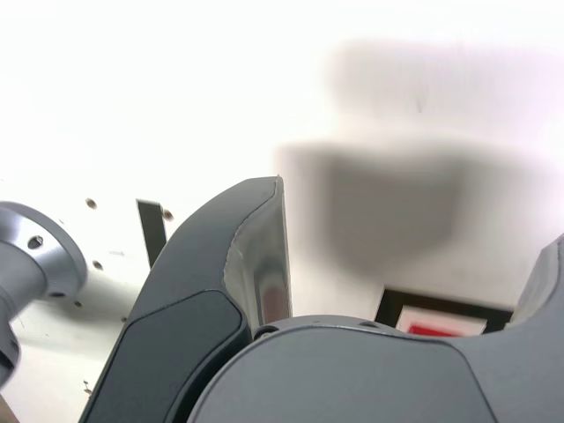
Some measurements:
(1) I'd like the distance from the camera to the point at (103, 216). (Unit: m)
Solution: 0.272 m
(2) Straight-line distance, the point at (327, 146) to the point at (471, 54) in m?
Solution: 0.085 m
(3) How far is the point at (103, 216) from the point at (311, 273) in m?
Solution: 0.170 m
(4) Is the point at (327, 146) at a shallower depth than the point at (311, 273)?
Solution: yes
